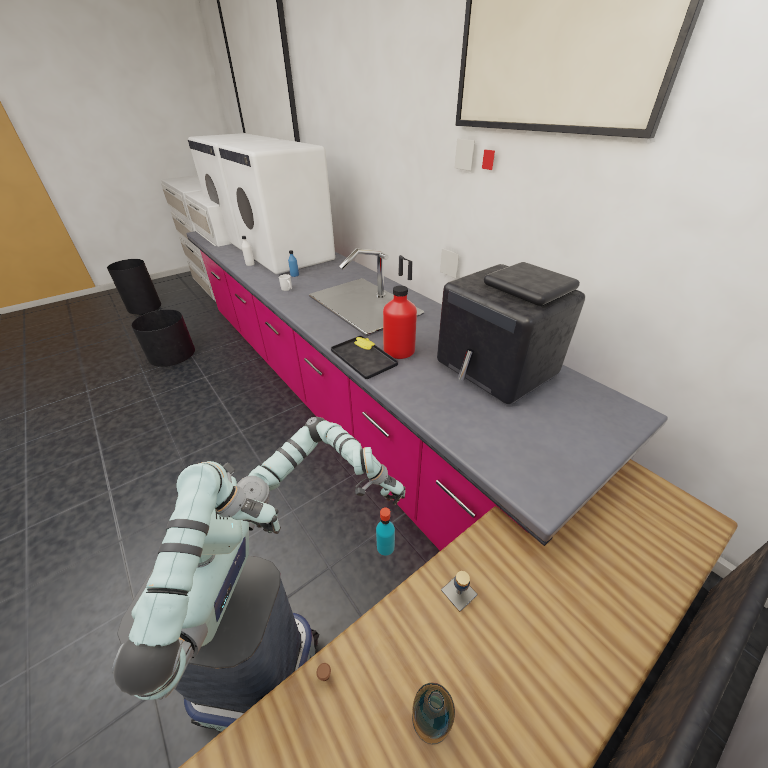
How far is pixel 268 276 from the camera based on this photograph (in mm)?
3024

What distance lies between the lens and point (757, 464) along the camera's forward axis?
172.9 cm

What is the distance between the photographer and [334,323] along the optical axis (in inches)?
94.33

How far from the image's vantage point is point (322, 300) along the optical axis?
2.607 meters

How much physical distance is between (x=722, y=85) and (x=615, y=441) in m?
1.380

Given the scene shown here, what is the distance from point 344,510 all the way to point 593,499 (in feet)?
4.670

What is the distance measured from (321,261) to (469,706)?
302.8cm

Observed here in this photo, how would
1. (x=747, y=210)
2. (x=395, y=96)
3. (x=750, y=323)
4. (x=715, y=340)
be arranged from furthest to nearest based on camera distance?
(x=395, y=96) → (x=715, y=340) → (x=750, y=323) → (x=747, y=210)

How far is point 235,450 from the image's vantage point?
2.771 meters

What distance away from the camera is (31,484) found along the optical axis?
2547mm

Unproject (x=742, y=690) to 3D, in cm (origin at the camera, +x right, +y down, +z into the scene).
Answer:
(157.8, 134.9, 163.7)

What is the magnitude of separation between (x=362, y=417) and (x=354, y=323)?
0.592 meters

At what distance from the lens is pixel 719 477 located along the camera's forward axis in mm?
1879

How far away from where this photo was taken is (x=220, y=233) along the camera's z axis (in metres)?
3.588

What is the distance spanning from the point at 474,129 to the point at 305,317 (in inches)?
60.12

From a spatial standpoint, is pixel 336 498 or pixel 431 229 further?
pixel 431 229

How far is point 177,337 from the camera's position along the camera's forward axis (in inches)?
139.84

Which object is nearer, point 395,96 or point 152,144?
point 395,96

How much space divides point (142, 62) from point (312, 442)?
554.4 centimetres

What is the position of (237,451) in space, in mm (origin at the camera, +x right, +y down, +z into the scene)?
(-1088, 501, 2763)

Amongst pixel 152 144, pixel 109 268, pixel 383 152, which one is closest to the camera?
pixel 383 152

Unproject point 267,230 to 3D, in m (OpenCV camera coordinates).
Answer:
(-0.882, -1.162, 2.816)

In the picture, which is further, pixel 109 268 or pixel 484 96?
pixel 109 268
